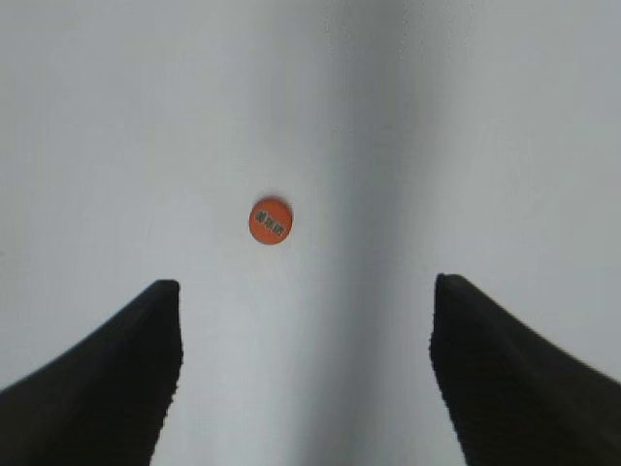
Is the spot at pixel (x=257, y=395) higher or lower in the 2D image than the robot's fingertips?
lower
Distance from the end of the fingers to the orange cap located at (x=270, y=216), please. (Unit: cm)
20.5 centimetres
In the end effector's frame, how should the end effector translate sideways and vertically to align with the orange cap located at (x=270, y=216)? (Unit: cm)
left: 2.2 centimetres; down: 6.1 centimetres
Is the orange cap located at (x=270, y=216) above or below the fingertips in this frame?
above
